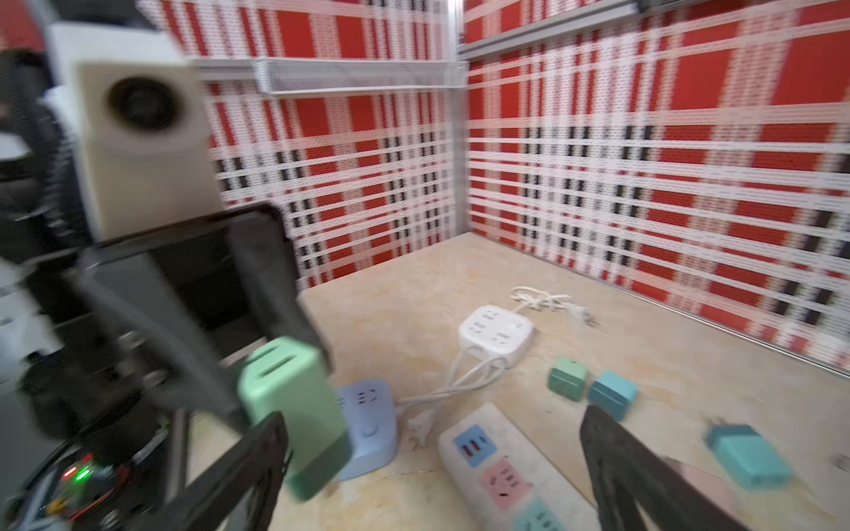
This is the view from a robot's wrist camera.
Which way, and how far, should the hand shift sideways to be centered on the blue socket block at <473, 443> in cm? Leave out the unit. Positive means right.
+4.8
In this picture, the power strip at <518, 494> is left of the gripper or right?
right
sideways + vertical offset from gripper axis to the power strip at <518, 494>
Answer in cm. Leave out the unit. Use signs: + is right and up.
+8.0, -20.8
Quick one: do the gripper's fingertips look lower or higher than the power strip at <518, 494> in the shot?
higher
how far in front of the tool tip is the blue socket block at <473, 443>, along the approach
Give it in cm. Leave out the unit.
13.4
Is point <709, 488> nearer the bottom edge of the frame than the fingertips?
yes
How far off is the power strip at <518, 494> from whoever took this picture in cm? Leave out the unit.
26.5
